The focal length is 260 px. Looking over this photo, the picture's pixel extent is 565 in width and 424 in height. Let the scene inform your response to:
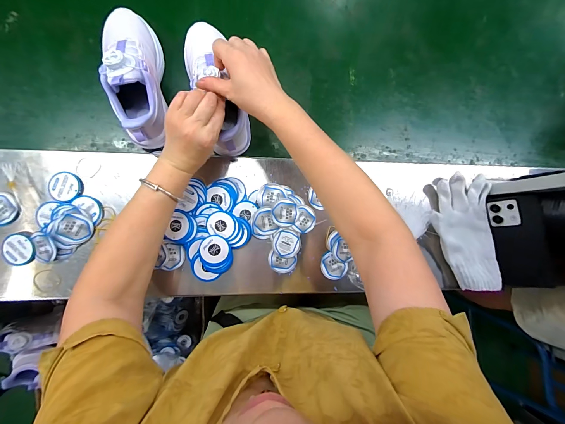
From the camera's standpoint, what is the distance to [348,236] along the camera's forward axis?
0.33 metres

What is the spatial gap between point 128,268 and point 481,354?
1749mm

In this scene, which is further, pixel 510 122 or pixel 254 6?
pixel 510 122

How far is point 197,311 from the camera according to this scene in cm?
83.5

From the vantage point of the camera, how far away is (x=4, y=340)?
63.9 centimetres

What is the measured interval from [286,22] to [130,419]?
615 mm

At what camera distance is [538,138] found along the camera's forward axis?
0.56 meters

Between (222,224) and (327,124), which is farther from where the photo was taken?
(327,124)

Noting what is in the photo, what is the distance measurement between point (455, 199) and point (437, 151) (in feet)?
0.34

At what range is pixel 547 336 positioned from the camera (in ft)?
2.45

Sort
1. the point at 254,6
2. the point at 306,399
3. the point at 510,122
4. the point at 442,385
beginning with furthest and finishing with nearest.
the point at 510,122, the point at 254,6, the point at 306,399, the point at 442,385

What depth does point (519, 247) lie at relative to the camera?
0.46m

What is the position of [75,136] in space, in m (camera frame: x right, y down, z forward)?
(-0.353, -0.128, 0.451)

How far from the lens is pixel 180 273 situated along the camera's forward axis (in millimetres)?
516

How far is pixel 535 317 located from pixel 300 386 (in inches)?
33.75

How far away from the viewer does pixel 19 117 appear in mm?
440

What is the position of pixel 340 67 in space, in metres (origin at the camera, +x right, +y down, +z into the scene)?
(0.110, -0.277, 0.508)

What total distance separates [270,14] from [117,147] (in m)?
0.37

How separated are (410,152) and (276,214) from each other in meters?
0.30

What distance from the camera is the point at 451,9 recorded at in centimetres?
55.3

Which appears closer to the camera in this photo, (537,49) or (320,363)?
(320,363)

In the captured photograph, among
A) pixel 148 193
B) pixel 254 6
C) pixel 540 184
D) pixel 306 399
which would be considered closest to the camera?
pixel 306 399

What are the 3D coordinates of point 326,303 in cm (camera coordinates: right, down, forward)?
(9.7, 20.3, 58.8)
